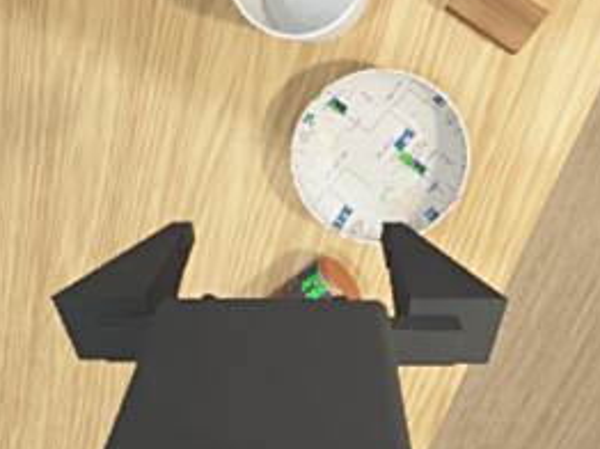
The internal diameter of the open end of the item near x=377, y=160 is 12.6 cm.
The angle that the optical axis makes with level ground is 70 deg.
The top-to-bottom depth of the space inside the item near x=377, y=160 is 3.2 cm.
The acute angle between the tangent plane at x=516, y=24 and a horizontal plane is 0 deg.
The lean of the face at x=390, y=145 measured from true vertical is 90 deg.
